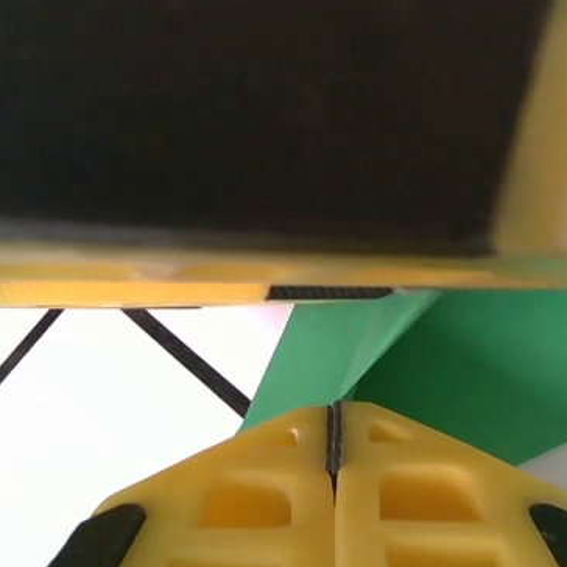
Operator: How far are the gripper fingertips from the green paper at column 517, row 373?
A. 5.0 cm B. 3.3 cm
Robot: A. 5.0 cm
